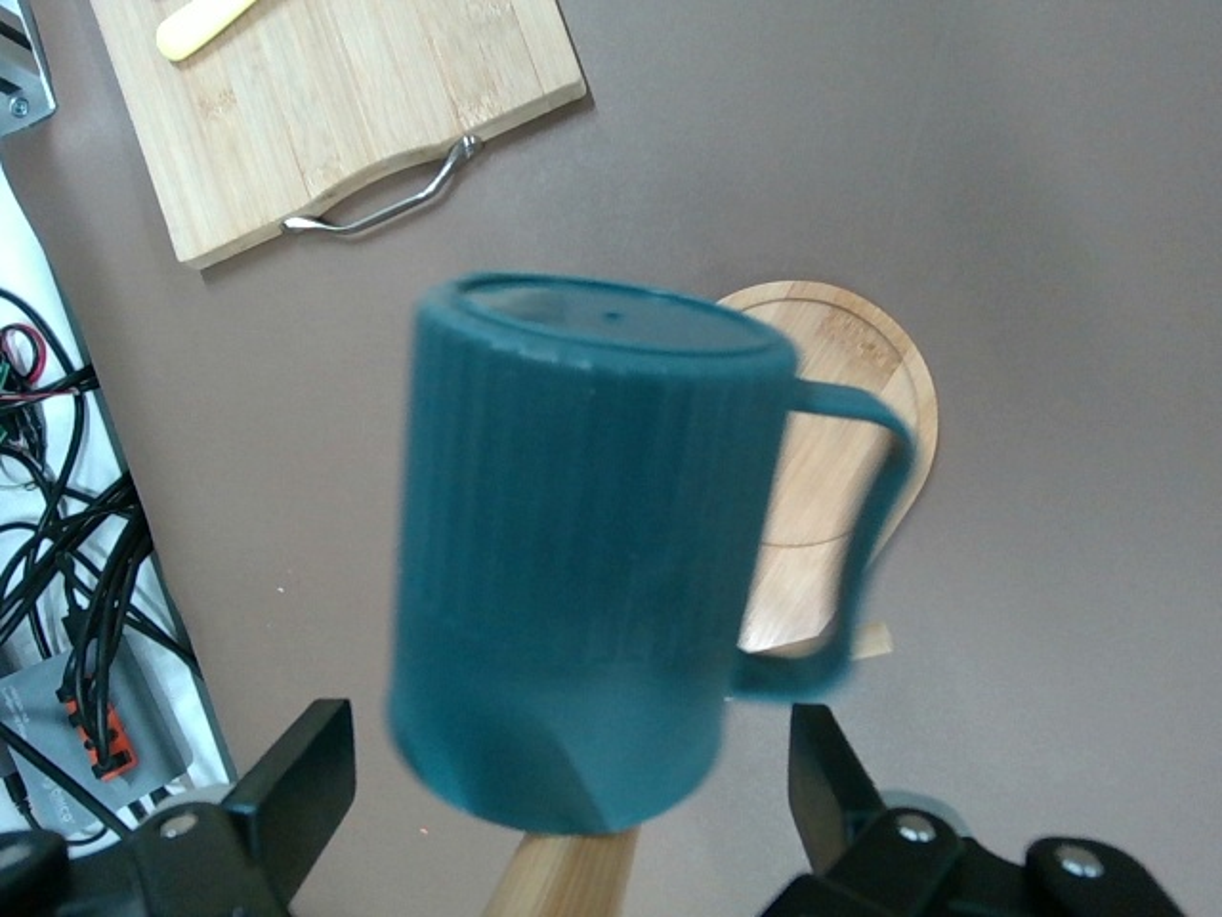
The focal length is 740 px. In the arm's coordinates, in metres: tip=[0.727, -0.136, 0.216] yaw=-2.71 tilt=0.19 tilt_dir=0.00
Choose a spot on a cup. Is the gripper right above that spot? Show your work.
Cup: pixel (596, 428)
Spot straight below the gripper: (570, 746)
Gap right in the picture ≈ 0.016 m
Gap up in the picture ≈ 0.069 m
Picture right, in the arm's axes = (cos(yaw), sin(yaw)) = (cos(-2.71), sin(-2.71)) = (-0.908, -0.418)
Picture up, in the arm's axes = (-sin(yaw), cos(yaw)) = (0.418, -0.908)
Move = gap right × picture right + gap up × picture up = 0.016 × (-0.908, -0.418) + 0.069 × (0.418, -0.908) = (0.014, -0.069) m
Goal = tip + move = (0.727, -0.136) + (0.014, -0.069) = (0.741, -0.205) m
Distance to move = √(0.014² + (-0.069)²) = 0.070 m
Lined up (within 0.02 m)? 0.070 ≥ 0.02, so no
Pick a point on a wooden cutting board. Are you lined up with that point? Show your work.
Wooden cutting board: pixel (312, 100)
Spot straight below the gripper: (570, 746)
Gap right in the picture ≈ -0.182 m
Gap up in the picture ≈ 0.257 m
Picture right, in the arm's axes = (cos(yaw), sin(yaw)) = (cos(-2.71), sin(-2.71)) = (-0.908, -0.418)
Picture up, in the arm's axes = (-sin(yaw), cos(yaw)) = (0.418, -0.908)
Move = gap right × picture right + gap up × picture up = -0.182 × (-0.908, -0.418) + 0.257 × (0.418, -0.908) = (0.273, -0.157) m
Goal = tip + move = (0.727, -0.136) + (0.273, -0.157) = (1.000, -0.293) m
Distance to move = √(0.273² + (-0.157)²) = 0.315 m
Lined up (within 0.02 m)? 0.315 ≥ 0.02, so no
